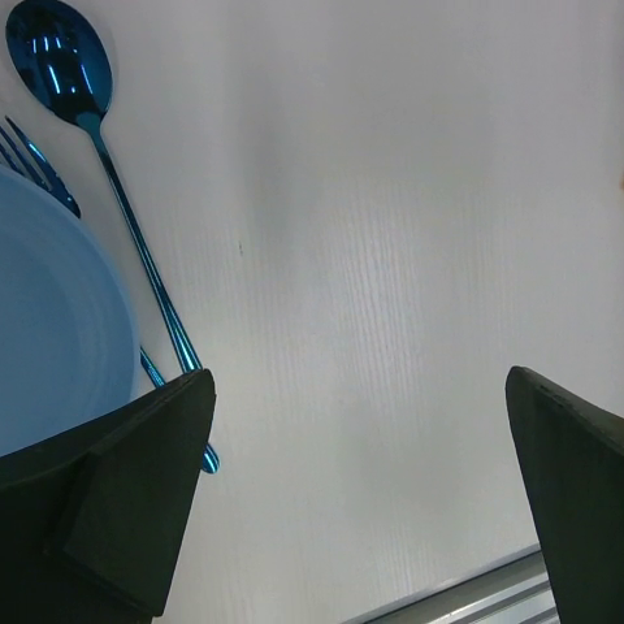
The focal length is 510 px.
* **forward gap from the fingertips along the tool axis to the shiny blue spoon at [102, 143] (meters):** 0.15
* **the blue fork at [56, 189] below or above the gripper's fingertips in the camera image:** above
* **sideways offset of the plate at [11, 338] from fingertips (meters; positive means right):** -0.18
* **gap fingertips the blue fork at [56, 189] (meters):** 0.20
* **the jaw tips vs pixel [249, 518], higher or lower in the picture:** higher
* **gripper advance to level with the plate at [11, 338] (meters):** 0.07
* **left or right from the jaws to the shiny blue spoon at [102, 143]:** left
